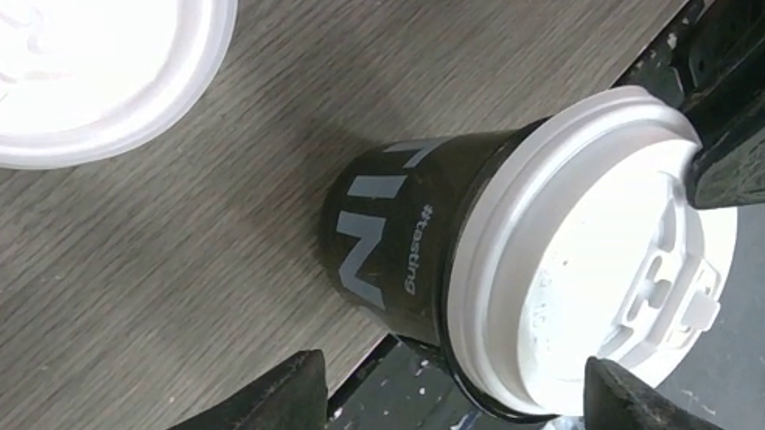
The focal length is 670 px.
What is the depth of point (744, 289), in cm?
47.4
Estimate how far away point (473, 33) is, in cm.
27.5
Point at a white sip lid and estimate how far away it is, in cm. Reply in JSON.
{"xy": [593, 263], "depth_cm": 16.0}
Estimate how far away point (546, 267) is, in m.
0.148
